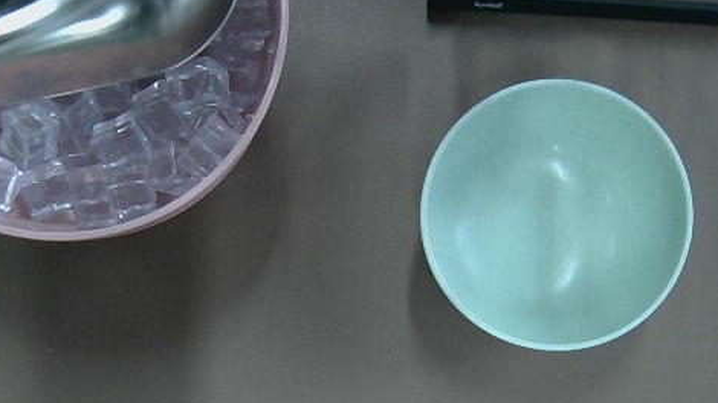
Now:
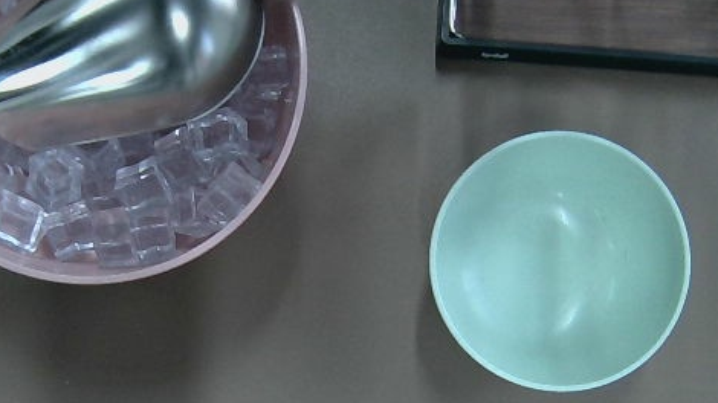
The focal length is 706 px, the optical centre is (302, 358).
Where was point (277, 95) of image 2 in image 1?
[259, 45]
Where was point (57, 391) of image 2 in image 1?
[40, 359]
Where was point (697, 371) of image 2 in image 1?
[699, 331]
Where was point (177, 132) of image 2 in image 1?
[156, 84]
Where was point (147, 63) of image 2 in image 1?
[121, 9]
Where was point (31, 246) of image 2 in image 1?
[5, 205]
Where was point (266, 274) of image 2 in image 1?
[253, 235]
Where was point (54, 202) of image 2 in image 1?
[28, 159]
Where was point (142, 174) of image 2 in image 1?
[119, 128]
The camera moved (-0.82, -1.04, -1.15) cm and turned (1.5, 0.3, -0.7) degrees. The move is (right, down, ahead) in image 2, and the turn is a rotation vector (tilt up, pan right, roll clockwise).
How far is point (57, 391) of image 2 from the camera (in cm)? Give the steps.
Same point in image 1: (40, 359)
Lens distortion: small
With the camera's turn undone = (40, 359) rotated by (-1.5, -0.3, 0.7) degrees = (36, 374)
Disparity in x = 36 − 57 = -21 px
Pixels from centre = 36 − 302 = -266 px
Depth = (focal length × move right − pixels from centre × move ahead) ÷ disparity = (706 × (-0.82) − (-266) × (-1.15)) ÷ (-21) = (-578.92 − 305.9) ÷ (-21) = -884.82 ÷ (-21) = 42.1 cm
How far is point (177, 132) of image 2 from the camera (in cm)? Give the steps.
Same point in image 1: (156, 84)
Lens distortion: small
With the camera's turn undone = (156, 84) rotated by (-1.5, -0.3, 0.7) degrees = (157, 103)
Disparity in y = 103 − 132 = -29 px
Pixels from centre = 103 − 358 = -255 px
Depth = (focal length × move down − pixels from centre × move ahead) ÷ disparity = (706 × (-1.04) − (-255) × (-1.15)) ÷ (-29) = (-734.24 − 293.25) ÷ (-29) = -1027.49 ÷ (-29) = 35.4 cm
